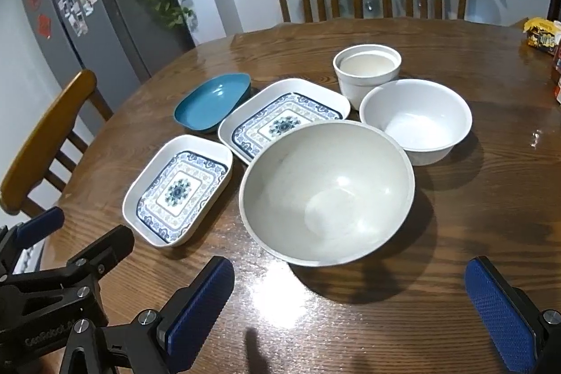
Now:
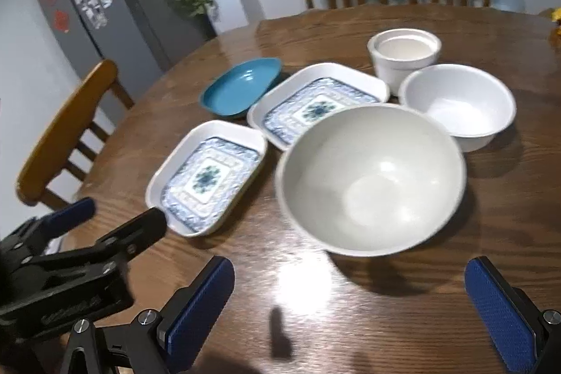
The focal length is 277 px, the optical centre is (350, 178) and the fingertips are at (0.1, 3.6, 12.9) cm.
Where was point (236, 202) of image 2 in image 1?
[205, 215]
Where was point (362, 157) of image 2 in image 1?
[321, 172]
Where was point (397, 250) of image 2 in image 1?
[349, 260]
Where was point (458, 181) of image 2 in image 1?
[408, 193]
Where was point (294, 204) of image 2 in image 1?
[254, 218]
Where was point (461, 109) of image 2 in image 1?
[421, 123]
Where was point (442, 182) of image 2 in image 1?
[394, 195]
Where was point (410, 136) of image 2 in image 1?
[366, 151]
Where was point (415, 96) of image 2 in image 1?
[376, 111]
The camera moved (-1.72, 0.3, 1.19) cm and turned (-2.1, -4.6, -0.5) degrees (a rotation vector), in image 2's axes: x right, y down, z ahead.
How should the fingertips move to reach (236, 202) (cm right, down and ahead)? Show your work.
Same point in image 1: (205, 215)
Lens distortion: too large to triangulate
Depth by eye ≈ 26.6 cm
Right of the camera ≈ -11.6 cm
Down from the camera ≈ 2.5 cm
From the fingertips = (right, down, depth) - fingertips = (-11.6, 2.5, 26.6) - (0.1, 3.6, 12.9) = (-11.7, -1.1, 13.7) cm
Between the fingers? no
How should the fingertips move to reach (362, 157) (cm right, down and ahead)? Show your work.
Same point in image 1: (321, 172)
Lens distortion: small
Without the rotation = (321, 172) rotated by (2.1, 4.6, 0.5) degrees = (343, 162)
Disparity in x = 343 - 362 = -19 px
Pixels from centre = 343 - 350 = -7 px
Depth = (focal length * move right - pixels from centre * move ahead) / disparity = (277 * (-1.72) - (-7) * 1.19) / (-19) = (-476.44 - (-8.33)) / (-19) = -468.11 / (-19) = 24.6 cm
Right of the camera = (x - centre x) * depth / focal length = (362 - 350) * 24.6 / 277 = 1.1 cm
Down from the camera = (y - centre y) * depth / focal length = (157 - 178) * 24.6 / 277 = -1.9 cm
From the fingertips = (right, down, depth) - fingertips = (1.1, -1.9, 24.6) - (0.1, 3.6, 12.9) = (1.0, -5.5, 11.7) cm
Between the fingers? no
